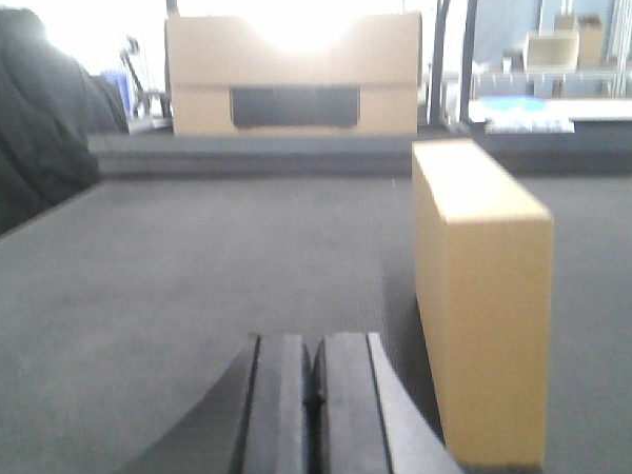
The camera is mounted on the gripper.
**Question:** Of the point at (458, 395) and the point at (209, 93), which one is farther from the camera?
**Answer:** the point at (209, 93)

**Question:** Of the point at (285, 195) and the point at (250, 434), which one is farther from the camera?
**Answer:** the point at (285, 195)

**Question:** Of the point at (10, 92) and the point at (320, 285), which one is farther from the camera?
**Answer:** the point at (10, 92)

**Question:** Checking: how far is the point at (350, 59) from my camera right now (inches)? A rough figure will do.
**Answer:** 38 inches

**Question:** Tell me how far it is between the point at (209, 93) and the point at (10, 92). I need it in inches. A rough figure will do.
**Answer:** 17 inches

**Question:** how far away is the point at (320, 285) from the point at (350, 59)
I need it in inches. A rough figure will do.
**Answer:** 22 inches

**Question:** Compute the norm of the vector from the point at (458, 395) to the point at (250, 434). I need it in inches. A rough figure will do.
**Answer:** 10 inches

